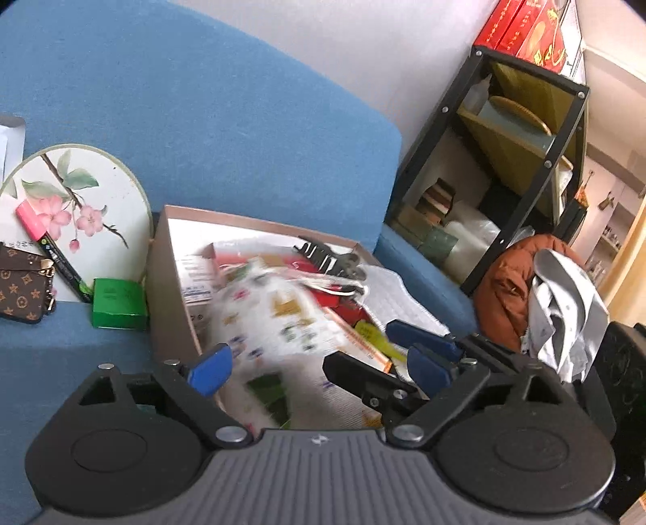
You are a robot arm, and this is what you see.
Question: Range to point [506, 335]? Report lengths in cm. Round it.
Answer: approx. 37cm

Question: Give an estimate of the distance between point [506, 335] and point [110, 196]. Report lengths in cm. Round it.
Answer: approx. 53cm

Question: Can you tell how far point [474, 378] is from the camera? Report lengths in cm. Round it.
Answer: approx. 8cm

Question: What distance is point [110, 196] from the camera at? Report lengths in cm. Round it.
Answer: approx. 24cm

Question: From where the camera sits, does point [423, 234] lie nearer than point [365, 197]?
Answer: nope

Question: what is distance of point [533, 124] to the camera
Report lengths in cm. Round it.
Answer: approx. 43cm

